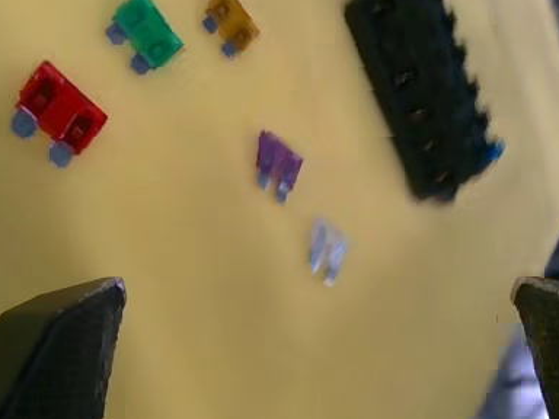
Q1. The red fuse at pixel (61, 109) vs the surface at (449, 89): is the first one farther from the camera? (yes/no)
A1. no

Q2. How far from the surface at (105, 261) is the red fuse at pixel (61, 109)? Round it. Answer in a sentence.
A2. It's about 4 cm.

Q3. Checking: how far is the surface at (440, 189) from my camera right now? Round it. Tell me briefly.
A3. 27 cm, roughly.

